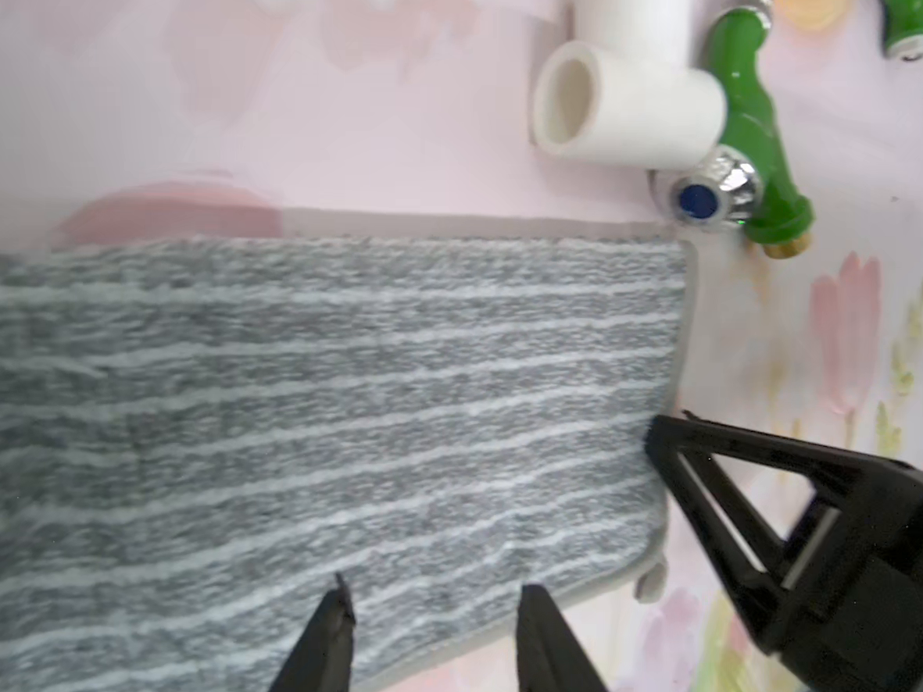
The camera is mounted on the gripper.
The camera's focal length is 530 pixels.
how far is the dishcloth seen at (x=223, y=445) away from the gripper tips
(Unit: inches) 2.7 inches
